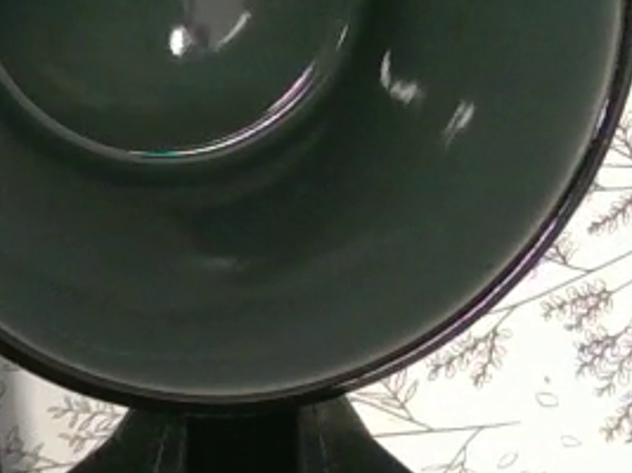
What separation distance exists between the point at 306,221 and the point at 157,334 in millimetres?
31

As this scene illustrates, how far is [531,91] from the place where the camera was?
11.9cm

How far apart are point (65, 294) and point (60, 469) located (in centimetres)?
15.0

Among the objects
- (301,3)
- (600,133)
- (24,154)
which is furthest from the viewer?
(301,3)

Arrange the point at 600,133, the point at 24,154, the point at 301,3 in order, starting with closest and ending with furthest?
the point at 600,133, the point at 24,154, the point at 301,3

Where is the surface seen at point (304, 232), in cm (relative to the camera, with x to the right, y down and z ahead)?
(-0.2, 0.0, 13.4)

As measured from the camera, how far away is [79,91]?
0.147m

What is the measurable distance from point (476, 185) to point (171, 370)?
4.5 centimetres

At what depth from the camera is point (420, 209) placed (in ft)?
0.411

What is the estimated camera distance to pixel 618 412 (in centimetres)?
26.0

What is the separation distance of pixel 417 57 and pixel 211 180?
0.037 meters

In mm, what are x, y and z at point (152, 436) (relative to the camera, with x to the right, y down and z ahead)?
(-19, 23, 106)

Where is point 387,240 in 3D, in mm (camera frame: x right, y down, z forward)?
(9, 1, 126)

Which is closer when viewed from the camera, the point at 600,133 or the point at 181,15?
the point at 600,133

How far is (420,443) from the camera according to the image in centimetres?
25.6

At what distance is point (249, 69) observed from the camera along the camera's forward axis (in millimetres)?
157

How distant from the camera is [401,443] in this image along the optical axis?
0.840 ft

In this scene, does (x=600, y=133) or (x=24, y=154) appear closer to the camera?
(x=600, y=133)

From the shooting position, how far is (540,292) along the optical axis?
247 millimetres

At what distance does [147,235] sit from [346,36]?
5.0 cm

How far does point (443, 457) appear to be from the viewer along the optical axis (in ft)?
0.847

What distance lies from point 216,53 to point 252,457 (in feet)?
0.224
